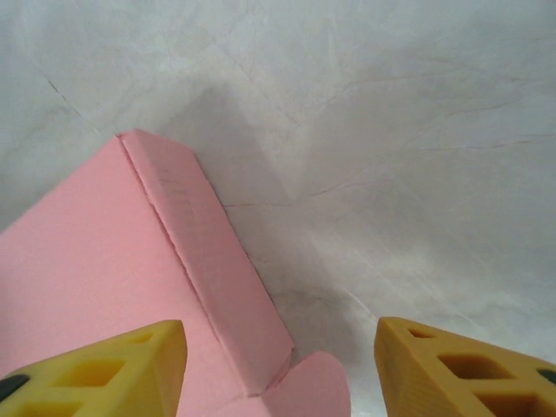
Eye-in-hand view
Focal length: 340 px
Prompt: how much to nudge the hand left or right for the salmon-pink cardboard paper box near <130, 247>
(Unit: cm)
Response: 5.3 centimeters to the left

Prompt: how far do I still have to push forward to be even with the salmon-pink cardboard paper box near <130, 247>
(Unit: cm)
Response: approximately 3.6 centimeters

